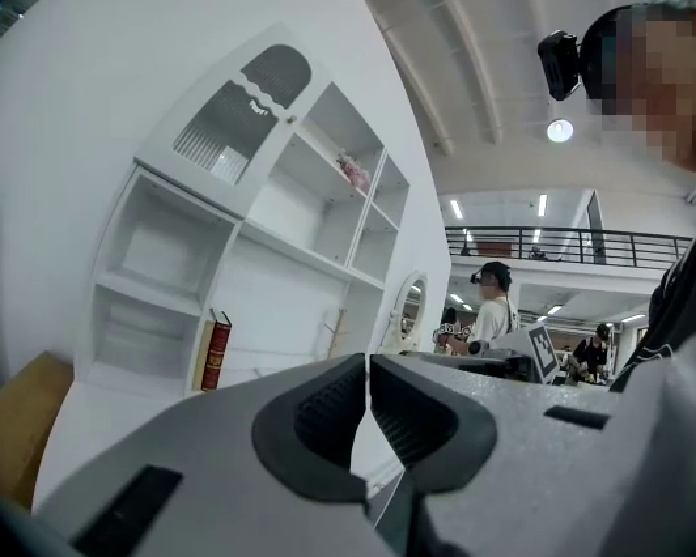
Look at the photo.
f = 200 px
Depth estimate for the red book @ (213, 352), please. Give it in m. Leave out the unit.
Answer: 0.503
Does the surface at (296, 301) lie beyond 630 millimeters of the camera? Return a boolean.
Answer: True
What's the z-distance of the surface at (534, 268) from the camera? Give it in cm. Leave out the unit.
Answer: 295.1
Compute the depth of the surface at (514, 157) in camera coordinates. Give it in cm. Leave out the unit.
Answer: 361.1
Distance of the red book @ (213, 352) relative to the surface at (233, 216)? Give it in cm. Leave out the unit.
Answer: 38.2
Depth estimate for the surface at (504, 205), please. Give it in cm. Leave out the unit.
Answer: 460.1
